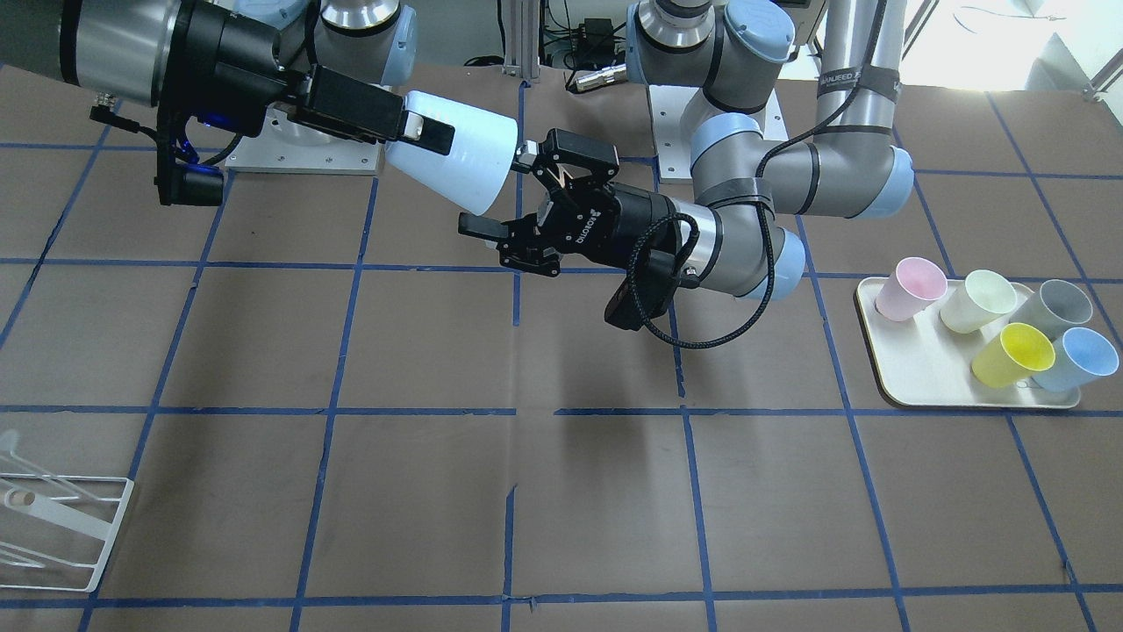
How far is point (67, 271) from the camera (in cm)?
93.4
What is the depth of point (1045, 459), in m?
0.860
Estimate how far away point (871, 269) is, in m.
1.000
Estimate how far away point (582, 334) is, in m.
0.918
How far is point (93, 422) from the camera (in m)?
0.821
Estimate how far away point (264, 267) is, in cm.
94.8
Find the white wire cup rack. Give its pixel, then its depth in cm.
(56, 532), 73.8 cm
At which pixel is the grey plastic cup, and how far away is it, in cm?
(1055, 307), 90.6 cm
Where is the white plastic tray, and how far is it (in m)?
(920, 362), 0.918 m
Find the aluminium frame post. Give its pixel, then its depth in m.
(522, 17), 1.089 m
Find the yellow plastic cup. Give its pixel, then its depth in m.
(1011, 359), 0.850 m
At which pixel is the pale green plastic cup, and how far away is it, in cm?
(983, 296), 93.2 cm
